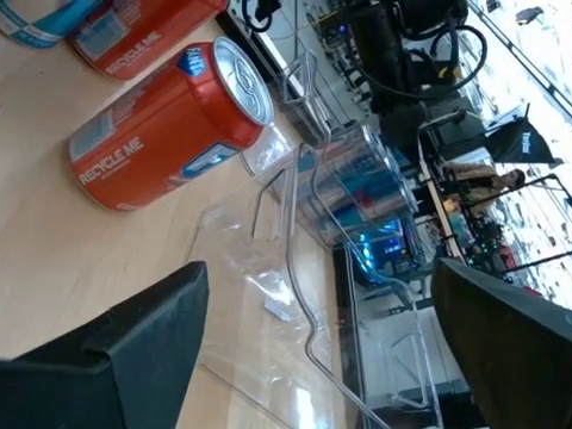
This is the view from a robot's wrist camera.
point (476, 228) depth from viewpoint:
3.52 meters.
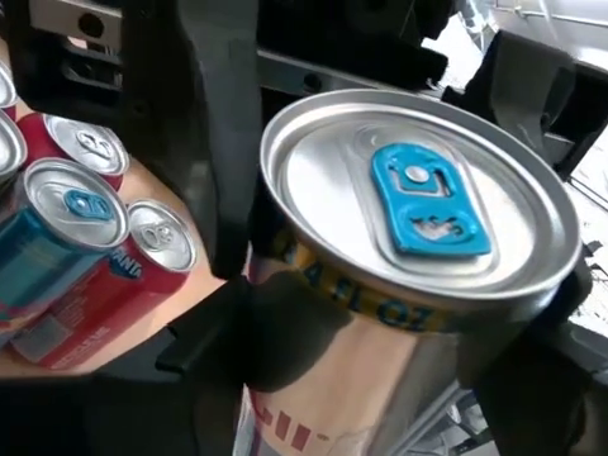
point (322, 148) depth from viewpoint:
0.08 meters.
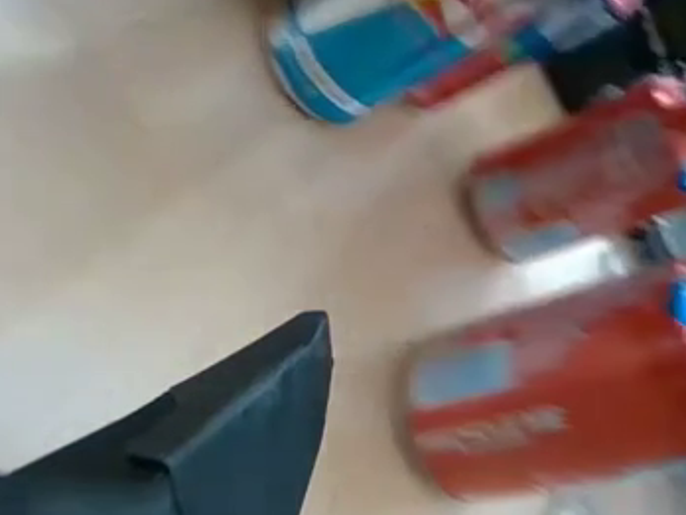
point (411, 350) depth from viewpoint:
0.26 meters.
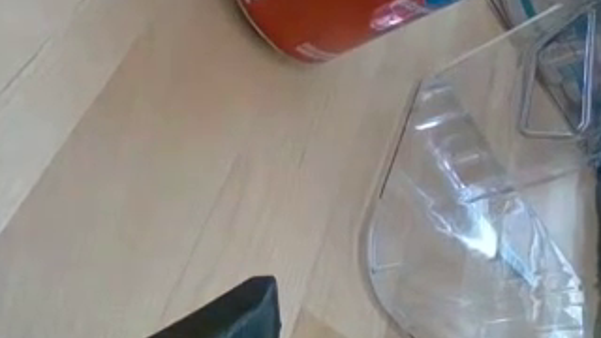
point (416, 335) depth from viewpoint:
0.26 meters.
